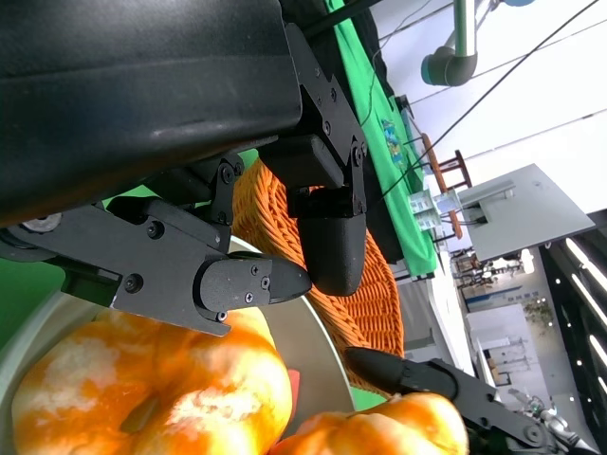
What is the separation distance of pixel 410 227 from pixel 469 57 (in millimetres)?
753

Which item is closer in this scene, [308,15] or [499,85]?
[308,15]

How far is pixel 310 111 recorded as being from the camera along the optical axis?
11.7 cm

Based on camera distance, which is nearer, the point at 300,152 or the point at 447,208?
the point at 300,152

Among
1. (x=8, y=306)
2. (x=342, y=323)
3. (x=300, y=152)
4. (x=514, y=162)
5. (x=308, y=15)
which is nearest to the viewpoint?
(x=300, y=152)

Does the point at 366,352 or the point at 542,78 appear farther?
the point at 542,78

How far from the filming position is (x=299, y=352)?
0.869ft

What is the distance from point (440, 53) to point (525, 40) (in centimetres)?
60.5

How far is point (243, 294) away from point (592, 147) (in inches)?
94.38

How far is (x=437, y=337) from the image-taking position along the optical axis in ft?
3.78

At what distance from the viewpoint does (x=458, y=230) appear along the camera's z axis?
106.9 cm

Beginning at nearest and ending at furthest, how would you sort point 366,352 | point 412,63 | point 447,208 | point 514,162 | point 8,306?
point 8,306
point 366,352
point 447,208
point 412,63
point 514,162

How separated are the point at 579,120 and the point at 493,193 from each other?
831 millimetres

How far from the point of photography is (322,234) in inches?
5.71

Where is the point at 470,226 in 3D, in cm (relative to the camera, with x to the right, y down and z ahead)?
(62.5, -0.9, 143.9)

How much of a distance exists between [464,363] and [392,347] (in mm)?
975

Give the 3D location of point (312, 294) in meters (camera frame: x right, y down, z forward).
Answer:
(0.002, 0.049, 0.277)

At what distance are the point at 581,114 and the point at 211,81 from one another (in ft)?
7.56

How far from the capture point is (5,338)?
0.557ft

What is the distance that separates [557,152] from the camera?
6.468 ft

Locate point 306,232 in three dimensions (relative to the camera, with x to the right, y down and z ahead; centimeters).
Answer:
(-0.1, 0.2, 14.9)

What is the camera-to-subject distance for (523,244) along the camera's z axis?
123.3 cm

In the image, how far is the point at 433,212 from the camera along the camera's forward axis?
98.2 centimetres
